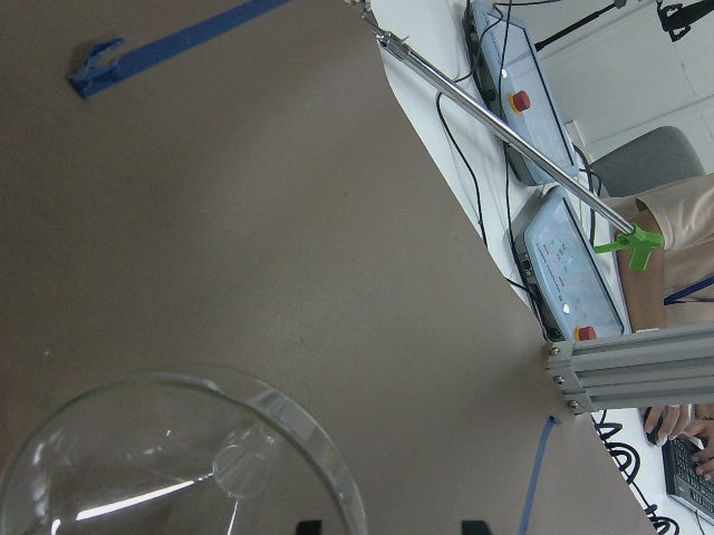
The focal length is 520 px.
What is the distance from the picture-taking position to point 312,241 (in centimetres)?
29.6

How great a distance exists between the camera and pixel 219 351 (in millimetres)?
236

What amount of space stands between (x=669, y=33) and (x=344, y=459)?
3.442ft

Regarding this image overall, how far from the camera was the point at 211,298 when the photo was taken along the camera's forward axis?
0.239 metres

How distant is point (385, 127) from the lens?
37.5cm

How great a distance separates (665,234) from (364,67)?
97.1 cm

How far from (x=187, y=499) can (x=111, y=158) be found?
145 mm

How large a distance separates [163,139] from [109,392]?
116 millimetres

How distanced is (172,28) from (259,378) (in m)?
0.179

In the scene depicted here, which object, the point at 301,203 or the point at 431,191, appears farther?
the point at 431,191

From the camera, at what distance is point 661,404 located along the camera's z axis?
42.9 cm

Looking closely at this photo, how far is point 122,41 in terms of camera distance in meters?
0.236

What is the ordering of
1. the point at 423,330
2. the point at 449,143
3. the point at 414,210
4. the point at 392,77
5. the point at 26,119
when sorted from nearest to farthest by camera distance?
the point at 26,119
the point at 423,330
the point at 414,210
the point at 392,77
the point at 449,143

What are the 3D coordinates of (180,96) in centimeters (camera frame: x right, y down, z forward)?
(-8.7, -8.5, 25.3)

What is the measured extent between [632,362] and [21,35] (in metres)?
0.450

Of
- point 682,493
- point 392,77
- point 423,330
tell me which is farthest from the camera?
point 682,493

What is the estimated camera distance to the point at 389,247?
0.347 m

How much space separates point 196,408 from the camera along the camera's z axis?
21.7cm

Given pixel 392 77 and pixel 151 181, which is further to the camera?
pixel 392 77

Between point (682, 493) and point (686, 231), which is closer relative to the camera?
point (682, 493)

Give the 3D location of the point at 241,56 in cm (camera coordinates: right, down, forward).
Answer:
(-6.5, -12.0, 28.9)

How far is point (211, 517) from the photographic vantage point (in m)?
0.212

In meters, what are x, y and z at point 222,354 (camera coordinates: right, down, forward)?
(-0.061, 0.039, 0.237)
